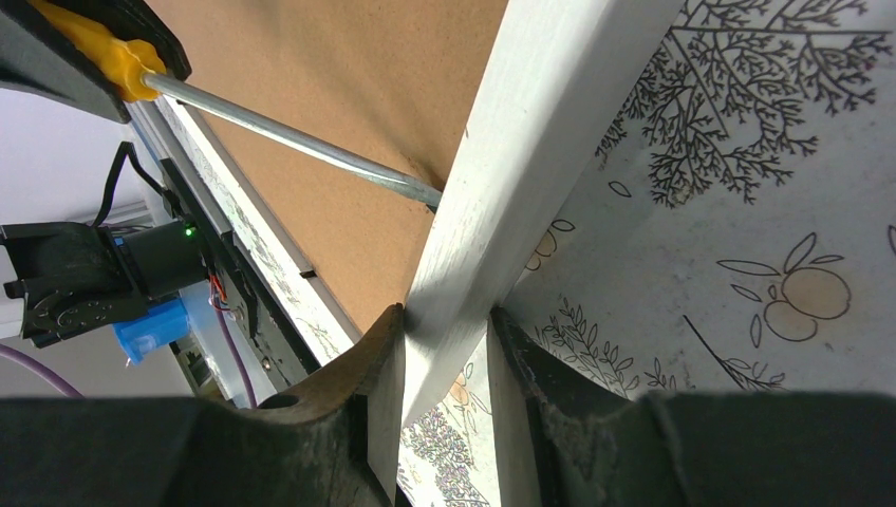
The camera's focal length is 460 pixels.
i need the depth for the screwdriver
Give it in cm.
12.3 centimetres
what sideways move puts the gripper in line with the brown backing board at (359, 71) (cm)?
2.4 centimetres to the left
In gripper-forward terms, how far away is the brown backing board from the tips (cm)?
3.5 centimetres
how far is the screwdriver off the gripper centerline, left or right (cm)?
8.7 centimetres to the left
